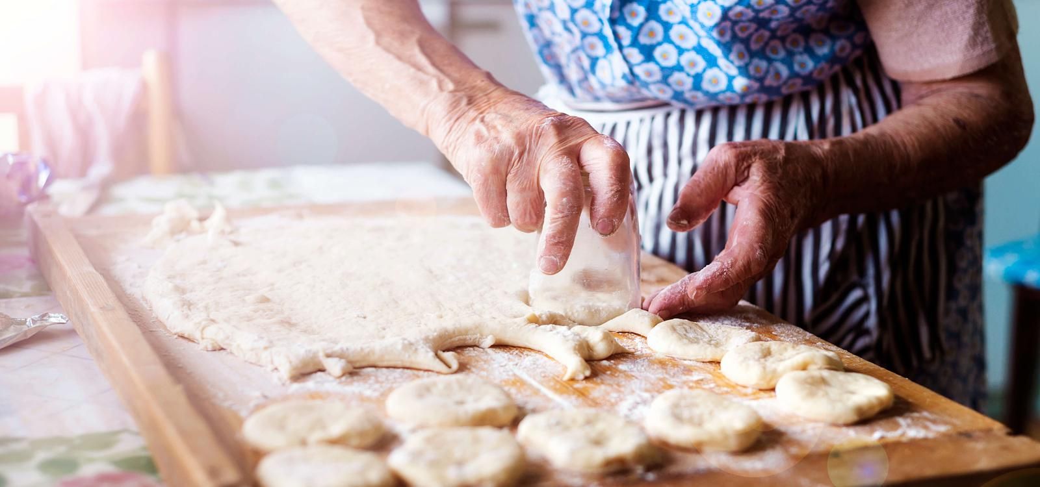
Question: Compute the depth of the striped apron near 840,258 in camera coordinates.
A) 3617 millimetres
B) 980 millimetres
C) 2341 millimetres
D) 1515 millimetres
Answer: B

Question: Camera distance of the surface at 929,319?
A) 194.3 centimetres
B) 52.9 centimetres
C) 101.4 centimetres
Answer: C

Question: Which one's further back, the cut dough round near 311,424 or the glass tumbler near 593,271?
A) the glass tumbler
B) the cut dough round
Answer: A

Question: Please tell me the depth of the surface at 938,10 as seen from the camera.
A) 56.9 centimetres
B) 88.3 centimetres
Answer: B

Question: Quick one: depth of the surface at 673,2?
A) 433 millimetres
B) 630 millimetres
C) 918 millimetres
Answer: C

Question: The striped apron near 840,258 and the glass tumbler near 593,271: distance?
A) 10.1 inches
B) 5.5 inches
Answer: A

